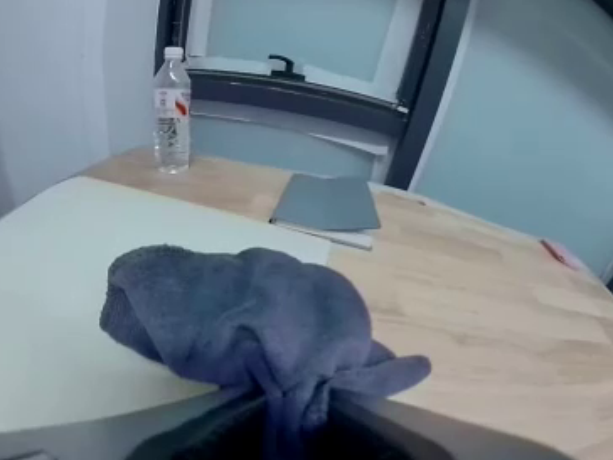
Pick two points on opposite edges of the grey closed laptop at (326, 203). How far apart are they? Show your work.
Actual size: about 15.4 cm
Edges: (277, 201), (375, 206)
Size in pixels = sqrt((375 - 277)^2 + (206 - 201)^2) = 98 px
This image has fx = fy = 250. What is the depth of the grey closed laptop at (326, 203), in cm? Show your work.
Depth = focal length * actual size / size in pixels = 250 * 15.4 / 98 = 39.3 cm
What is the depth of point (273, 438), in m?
0.095
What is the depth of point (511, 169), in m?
0.821
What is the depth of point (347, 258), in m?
0.326
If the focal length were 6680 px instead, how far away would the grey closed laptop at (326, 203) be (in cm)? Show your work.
Depth = focal length * actual size / size in pixels = 6680 * 15.4 / 98 = 1049.7 cm
